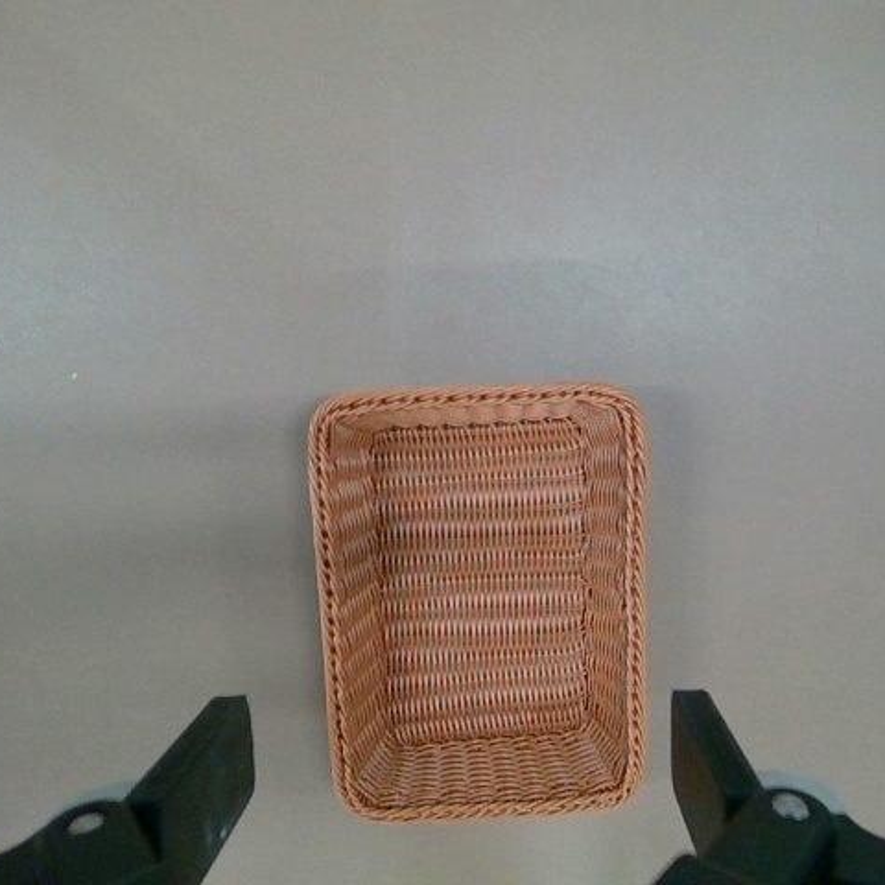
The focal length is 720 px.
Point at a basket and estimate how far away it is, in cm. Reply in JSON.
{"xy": [478, 511], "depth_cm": 57.7}
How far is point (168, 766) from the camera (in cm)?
11.9
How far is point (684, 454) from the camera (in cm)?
57.8
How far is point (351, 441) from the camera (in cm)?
54.4
